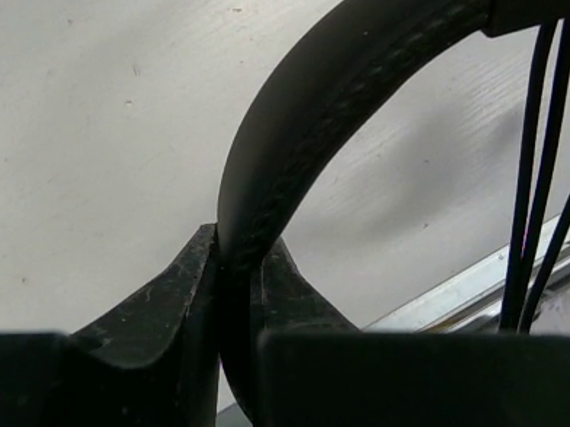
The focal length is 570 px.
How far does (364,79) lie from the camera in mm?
92

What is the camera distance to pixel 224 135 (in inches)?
12.93

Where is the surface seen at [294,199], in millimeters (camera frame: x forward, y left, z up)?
(103, -2, 3)

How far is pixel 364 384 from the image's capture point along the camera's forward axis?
1.27 inches

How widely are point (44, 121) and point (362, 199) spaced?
19.1 centimetres

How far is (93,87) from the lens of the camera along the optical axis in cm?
31.9

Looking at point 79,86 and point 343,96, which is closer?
point 343,96

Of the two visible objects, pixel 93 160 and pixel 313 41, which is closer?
pixel 313 41

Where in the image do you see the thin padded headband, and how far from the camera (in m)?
(332,92), 0.094 m

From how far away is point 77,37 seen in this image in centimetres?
31.2

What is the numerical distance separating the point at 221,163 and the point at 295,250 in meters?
0.07

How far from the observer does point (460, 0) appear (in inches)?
3.45

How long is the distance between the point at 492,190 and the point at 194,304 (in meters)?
0.29

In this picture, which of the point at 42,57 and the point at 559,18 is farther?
the point at 42,57

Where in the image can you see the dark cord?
(548, 157)

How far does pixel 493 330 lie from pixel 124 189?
0.795 feet

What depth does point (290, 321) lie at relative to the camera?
85 mm

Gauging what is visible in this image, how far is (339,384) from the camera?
3.2 cm

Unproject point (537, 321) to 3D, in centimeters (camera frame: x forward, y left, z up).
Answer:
(35.7, -15.4, -6.6)
